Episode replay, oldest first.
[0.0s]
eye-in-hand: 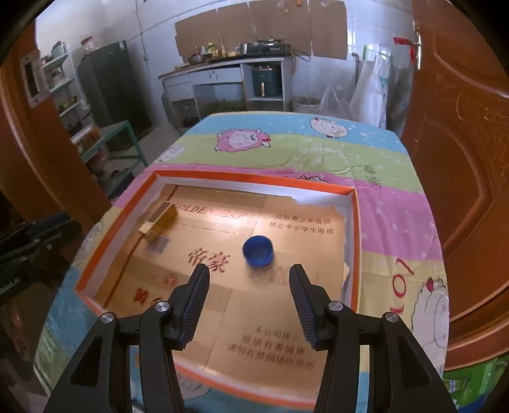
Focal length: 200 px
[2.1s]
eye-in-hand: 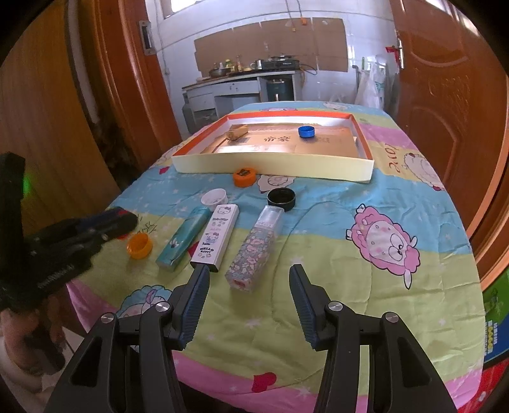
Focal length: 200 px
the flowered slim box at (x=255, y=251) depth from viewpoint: 15 cm
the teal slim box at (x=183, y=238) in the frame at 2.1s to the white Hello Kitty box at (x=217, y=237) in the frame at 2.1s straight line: 4 cm
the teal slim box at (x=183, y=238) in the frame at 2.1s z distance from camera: 19 cm
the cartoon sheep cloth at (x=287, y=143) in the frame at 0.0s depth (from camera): 36 cm
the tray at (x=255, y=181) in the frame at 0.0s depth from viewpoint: 25 cm
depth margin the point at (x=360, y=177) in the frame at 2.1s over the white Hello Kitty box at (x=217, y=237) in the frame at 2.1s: 3 cm
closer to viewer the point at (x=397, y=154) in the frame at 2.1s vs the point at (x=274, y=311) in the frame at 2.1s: the point at (x=274, y=311) in the frame at 2.1s
